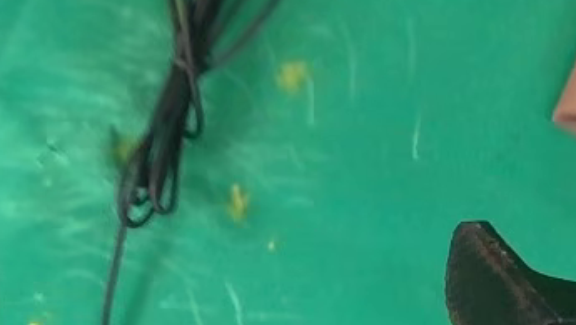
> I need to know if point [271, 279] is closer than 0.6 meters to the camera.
yes
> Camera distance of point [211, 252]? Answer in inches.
about 12 inches
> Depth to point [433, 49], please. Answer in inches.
about 14 inches
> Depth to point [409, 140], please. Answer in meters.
about 0.35 meters
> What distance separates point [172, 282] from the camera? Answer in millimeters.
about 302 millimeters
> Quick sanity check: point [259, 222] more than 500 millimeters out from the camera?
no
